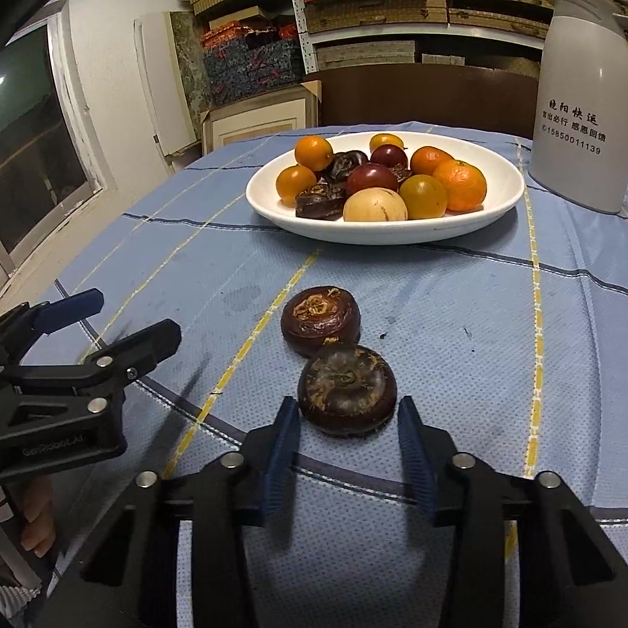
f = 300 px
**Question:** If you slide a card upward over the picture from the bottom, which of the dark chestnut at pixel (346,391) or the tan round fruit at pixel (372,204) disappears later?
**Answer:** The tan round fruit.

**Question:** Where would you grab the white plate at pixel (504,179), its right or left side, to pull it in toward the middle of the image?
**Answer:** Left.

